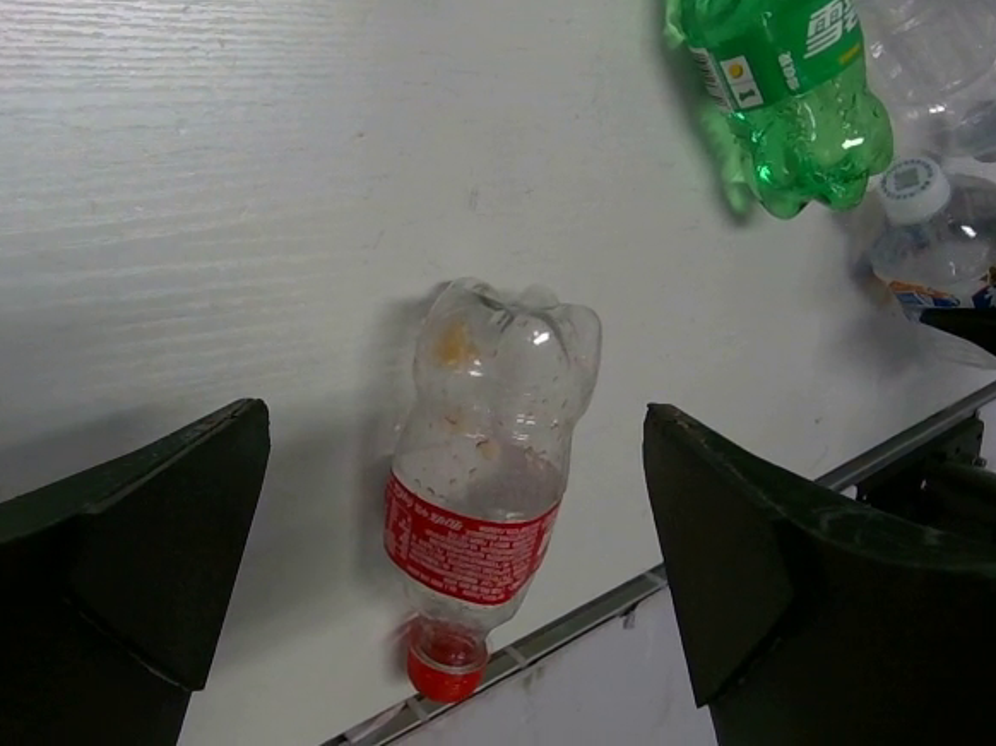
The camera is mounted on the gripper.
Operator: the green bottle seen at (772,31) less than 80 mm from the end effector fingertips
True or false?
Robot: False.
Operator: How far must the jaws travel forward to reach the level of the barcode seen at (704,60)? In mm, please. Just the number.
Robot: 180
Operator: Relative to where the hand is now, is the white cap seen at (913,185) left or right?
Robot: right
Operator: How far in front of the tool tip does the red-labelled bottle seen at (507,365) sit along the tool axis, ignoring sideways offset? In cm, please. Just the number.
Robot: 4.2
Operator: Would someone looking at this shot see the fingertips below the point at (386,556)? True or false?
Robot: False.
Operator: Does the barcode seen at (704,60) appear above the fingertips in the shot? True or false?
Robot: True.
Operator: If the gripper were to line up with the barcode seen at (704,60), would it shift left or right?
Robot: right
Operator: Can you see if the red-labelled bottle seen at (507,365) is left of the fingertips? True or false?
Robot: False.
